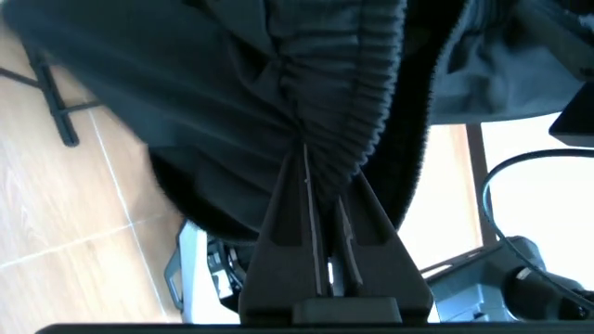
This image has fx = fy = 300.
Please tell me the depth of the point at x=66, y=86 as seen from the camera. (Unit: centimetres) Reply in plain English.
From the viewpoint of this photo, the point at x=66, y=86 is 104.2 centimetres away.
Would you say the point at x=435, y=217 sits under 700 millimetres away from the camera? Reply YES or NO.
NO
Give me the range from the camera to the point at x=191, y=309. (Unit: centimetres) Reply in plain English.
The point at x=191, y=309 appears at a camera distance of 104.3 centimetres.
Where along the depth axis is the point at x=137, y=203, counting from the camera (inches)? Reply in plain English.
The camera is separated from the point at x=137, y=203 by 44.9 inches.
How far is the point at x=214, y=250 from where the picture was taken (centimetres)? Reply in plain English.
In camera coordinates, the point at x=214, y=250 has a depth of 105.6 centimetres.
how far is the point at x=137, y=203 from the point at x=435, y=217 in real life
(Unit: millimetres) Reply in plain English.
A straight line from the point at x=435, y=217 to the point at x=137, y=203 would be 1404 millimetres long.
